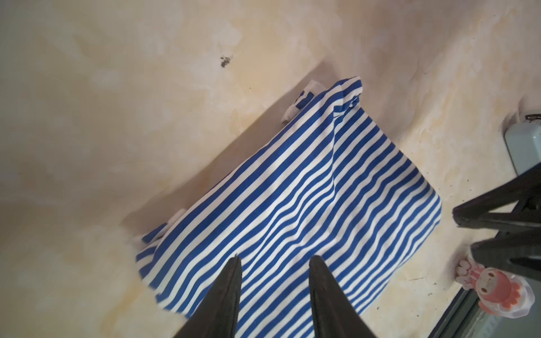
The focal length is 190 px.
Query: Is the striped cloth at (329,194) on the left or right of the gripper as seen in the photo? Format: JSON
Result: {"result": "right"}
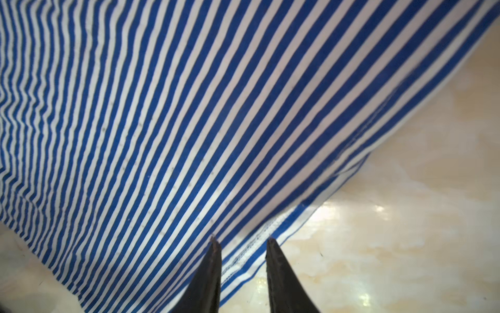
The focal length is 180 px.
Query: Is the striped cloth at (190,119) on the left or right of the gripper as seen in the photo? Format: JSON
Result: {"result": "left"}
